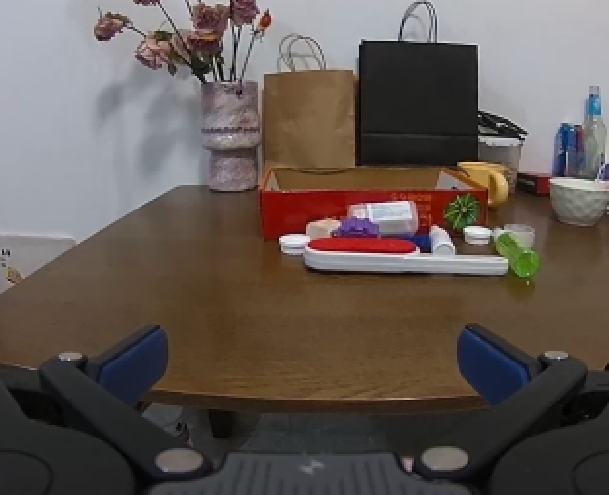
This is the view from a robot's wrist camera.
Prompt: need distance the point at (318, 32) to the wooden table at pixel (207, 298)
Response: 75.2 cm.

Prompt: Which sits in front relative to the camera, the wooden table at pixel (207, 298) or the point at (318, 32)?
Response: The wooden table at pixel (207, 298).

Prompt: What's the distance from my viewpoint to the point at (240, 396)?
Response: 30.0 cm.

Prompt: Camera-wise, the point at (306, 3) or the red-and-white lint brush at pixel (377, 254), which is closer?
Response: The red-and-white lint brush at pixel (377, 254).

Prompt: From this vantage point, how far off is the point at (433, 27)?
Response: 92.9 cm.

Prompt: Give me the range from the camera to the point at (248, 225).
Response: 71.8 cm.

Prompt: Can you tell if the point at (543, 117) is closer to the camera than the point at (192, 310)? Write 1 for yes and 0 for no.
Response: 0

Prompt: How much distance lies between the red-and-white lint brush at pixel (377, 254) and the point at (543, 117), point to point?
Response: 75.4 cm.

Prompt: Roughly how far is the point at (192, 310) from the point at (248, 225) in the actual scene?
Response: 30.5 cm.

